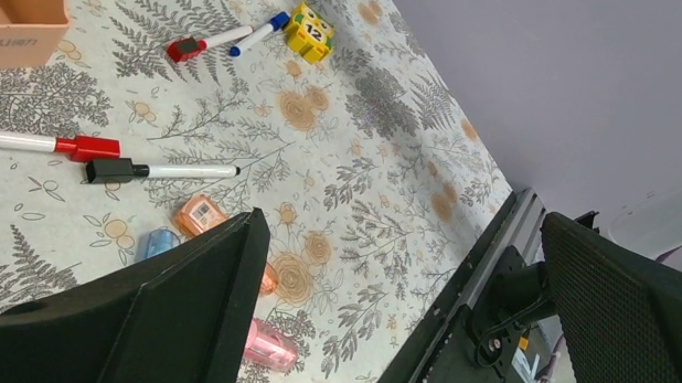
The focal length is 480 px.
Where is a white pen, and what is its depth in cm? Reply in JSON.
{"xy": [115, 169], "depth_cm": 28.8}
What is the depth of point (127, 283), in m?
0.087
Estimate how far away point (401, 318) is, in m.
0.436
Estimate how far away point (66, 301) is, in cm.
7.6
